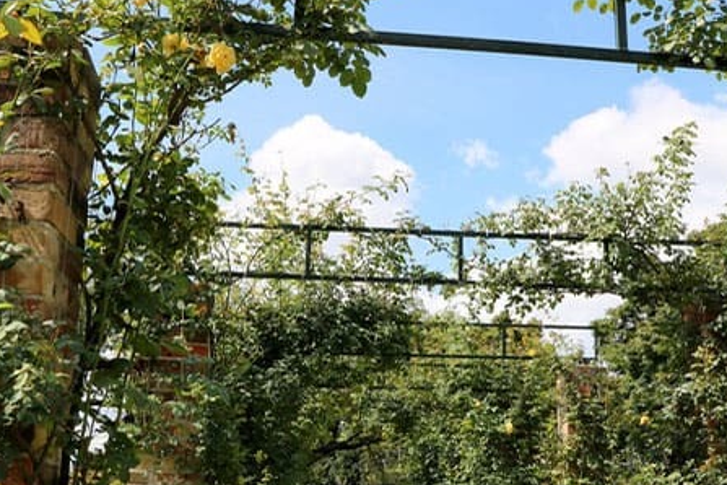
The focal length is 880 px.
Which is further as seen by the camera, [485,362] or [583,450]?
[485,362]

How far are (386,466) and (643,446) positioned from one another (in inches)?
480

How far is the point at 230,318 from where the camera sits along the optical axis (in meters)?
6.35

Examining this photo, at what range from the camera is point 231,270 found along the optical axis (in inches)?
252

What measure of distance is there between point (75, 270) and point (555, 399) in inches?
263

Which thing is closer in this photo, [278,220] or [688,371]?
[688,371]

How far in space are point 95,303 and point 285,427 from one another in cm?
427

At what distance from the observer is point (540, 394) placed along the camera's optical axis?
8913 mm

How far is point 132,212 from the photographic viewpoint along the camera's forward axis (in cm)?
219

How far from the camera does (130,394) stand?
6.28 feet

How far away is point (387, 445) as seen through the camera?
1393cm

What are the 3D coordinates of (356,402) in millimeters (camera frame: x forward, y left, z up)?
(9837, 72, -1790)

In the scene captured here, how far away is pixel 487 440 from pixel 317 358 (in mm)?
3335

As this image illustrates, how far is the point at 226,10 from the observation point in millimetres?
2458

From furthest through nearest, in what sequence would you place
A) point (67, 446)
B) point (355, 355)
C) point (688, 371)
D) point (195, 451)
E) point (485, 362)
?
point (485, 362)
point (355, 355)
point (688, 371)
point (195, 451)
point (67, 446)

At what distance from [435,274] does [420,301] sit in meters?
0.43

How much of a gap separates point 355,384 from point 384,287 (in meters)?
0.88

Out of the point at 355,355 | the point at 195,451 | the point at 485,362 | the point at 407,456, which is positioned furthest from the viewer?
the point at 407,456

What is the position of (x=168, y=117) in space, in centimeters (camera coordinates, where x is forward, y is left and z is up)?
(225, 49, 31)

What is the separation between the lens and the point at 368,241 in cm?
686

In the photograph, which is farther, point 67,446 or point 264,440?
point 264,440

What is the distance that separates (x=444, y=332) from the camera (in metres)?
8.65

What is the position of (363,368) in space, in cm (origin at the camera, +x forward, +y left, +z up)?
(699, 0, -100)
